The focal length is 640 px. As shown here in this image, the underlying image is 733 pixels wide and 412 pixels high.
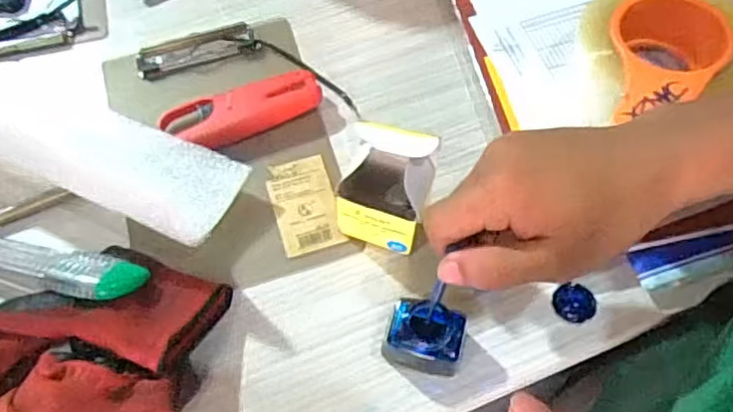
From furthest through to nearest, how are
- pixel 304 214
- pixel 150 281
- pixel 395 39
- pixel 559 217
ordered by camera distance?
pixel 395 39, pixel 304 214, pixel 150 281, pixel 559 217

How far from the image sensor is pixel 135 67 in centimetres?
51.6

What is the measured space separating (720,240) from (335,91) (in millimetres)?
296

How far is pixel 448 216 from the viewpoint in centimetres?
32.0

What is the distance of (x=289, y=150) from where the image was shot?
0.481 metres

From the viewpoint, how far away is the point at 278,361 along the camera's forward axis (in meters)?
0.408

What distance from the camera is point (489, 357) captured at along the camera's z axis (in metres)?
0.407

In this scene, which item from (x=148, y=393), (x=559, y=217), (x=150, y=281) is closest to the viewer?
(x=559, y=217)

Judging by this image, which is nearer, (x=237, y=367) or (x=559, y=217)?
(x=559, y=217)

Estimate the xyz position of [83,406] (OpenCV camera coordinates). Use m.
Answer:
(-0.163, 0.115, 0.368)

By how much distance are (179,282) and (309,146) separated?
0.138 metres

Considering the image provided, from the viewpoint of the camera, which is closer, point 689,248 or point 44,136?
point 689,248

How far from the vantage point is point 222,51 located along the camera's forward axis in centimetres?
52.1

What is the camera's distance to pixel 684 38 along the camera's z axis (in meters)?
0.474

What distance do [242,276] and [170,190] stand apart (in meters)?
0.077

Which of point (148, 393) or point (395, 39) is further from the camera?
point (395, 39)

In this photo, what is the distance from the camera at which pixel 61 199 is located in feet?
1.510

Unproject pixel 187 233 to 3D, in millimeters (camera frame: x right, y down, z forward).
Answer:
(-119, 18, 426)

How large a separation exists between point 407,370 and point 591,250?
14.8 centimetres

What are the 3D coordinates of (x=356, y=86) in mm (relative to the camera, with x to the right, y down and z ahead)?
(-8, -96, 514)

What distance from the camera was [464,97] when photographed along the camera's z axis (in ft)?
1.663

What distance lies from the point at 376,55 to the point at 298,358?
0.845ft

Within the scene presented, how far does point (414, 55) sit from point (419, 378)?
0.267m
